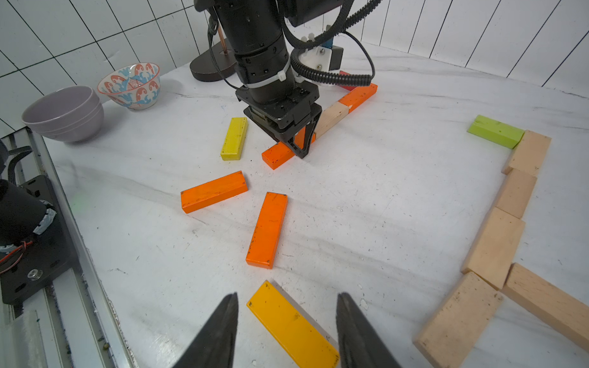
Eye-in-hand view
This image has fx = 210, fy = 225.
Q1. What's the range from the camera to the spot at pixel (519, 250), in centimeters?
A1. Approx. 24.2 centimeters

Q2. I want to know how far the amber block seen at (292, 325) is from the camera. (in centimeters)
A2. Approx. 19.7 centimeters

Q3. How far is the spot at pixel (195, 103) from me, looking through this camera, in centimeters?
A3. Approx. 45.4 centimeters

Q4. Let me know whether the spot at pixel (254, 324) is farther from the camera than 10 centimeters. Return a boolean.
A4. True

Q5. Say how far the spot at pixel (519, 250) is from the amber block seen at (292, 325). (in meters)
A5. Approx. 0.255 meters

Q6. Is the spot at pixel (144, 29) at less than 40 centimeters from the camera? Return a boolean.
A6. False

